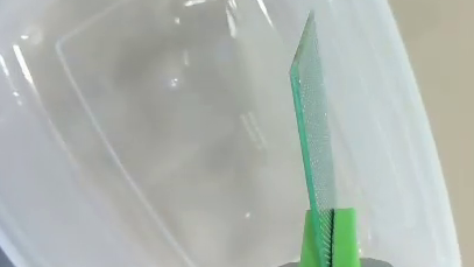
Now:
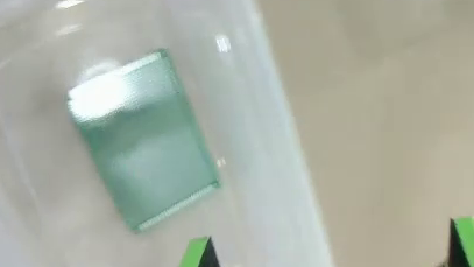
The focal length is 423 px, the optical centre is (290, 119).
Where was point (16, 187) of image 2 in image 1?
[102, 160]
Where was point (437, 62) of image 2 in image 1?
out of view
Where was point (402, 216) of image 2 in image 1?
out of view
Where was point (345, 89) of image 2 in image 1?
[465, 35]
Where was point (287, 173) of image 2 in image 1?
[407, 141]
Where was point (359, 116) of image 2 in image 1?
out of view
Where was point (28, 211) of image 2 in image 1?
[116, 185]
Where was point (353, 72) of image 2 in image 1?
[473, 16]
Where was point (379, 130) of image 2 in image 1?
out of view
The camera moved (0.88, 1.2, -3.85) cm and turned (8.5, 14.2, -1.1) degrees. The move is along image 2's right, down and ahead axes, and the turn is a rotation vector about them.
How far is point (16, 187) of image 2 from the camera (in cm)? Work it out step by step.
Same point in image 1: (102, 160)
Lens distortion: too large to triangulate
Estimated depth ≈ 25.8 cm
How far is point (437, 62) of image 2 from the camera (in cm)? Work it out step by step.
Same point in image 1: out of view, so can't triangulate
Estimated depth ≈ 46.5 cm
